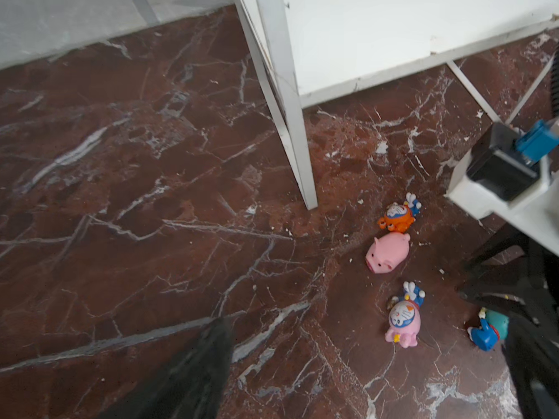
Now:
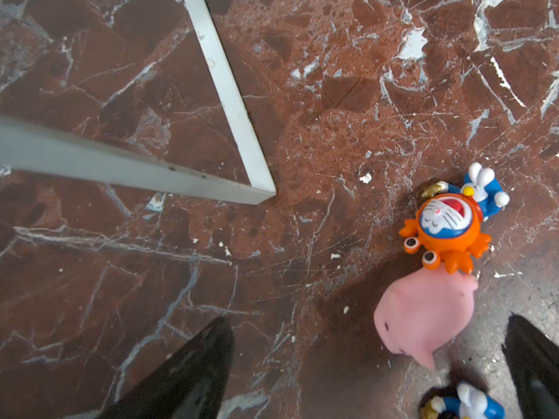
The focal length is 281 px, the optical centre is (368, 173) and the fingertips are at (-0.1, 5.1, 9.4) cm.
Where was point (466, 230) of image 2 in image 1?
[405, 214]
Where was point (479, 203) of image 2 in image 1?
[410, 208]
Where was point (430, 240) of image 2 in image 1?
[390, 219]
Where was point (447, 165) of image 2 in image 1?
[397, 197]
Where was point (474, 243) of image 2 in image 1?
[408, 220]
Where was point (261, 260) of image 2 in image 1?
[308, 237]
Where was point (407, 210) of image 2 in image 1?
[380, 216]
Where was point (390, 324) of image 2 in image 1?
[375, 254]
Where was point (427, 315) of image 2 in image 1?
[390, 248]
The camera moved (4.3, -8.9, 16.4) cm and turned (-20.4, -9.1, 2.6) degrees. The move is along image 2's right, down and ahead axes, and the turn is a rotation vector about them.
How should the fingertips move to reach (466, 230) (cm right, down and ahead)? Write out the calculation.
Match in image 1: (405, 214)
Lens distortion: small
With the camera's turn undone = (405, 214) rotated by (20.4, 9.1, -2.6) degrees = (453, 109)
Shift in y = 109 - 230 = -121 px
Pixels from centre = 109 - 173 = -64 px
Depth = (focal length · move down - pixels from centre · move ahead) / shift = (281 · (-8.9) - (-64) · 16.4) / (-121) = (-2500.9 - (-1049.6)) / (-121) = -1451.3 / (-121) = 12.0 cm
Right of the camera = (x - centre x) · depth / focal length = (466 - 368) · 12.0 / 281 = 4.2 cm
Down from the camera = (y - centre y) · depth / focal length = (230 - 173) · 12.0 / 281 = 2.4 cm
Offset = (right, down, depth) - fingertips = (4.2, 2.4, 12.0) - (-0.1, 5.1, 9.4) = (4.3, -2.7, 2.6) cm
If I closed now, would that point be between the fingertips? no
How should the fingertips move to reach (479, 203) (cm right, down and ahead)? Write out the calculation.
Match in image 1: (410, 208)
Lens distortion: small
With the camera's turn undone = (410, 208) rotated by (20.4, 9.1, -2.6) degrees = (458, 103)
Shift in y = 103 - 203 = -100 px
Pixels from centre = 103 - 173 = -70 px
Depth = (focal length · move down - pixels from centre · move ahead) / shift = (281 · (-8.9) - (-70) · 16.4) / (-100) = (-2500.9 - (-1148)) / (-100) = -1352.9 / (-100) = 13.5 cm
Right of the camera = (x - centre x) · depth / focal length = (479 - 368) · 13.5 / 281 = 5.3 cm
Down from the camera = (y - centre y) · depth / focal length = (203 - 173) · 13.5 / 281 = 1.4 cm
Offset = (right, down, depth) - fingertips = (5.3, 1.4, 13.5) - (-0.1, 5.1, 9.4) = (5.4, -3.7, 4.1) cm
If I closed now, would that point be between the fingertips? no
